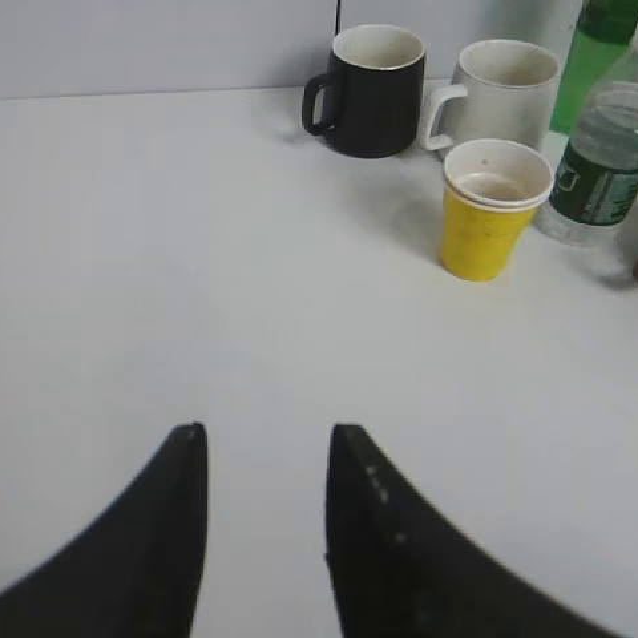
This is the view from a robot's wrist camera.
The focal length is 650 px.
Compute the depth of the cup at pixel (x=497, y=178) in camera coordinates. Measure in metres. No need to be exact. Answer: 0.47
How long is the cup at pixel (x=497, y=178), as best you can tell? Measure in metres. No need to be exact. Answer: 0.10
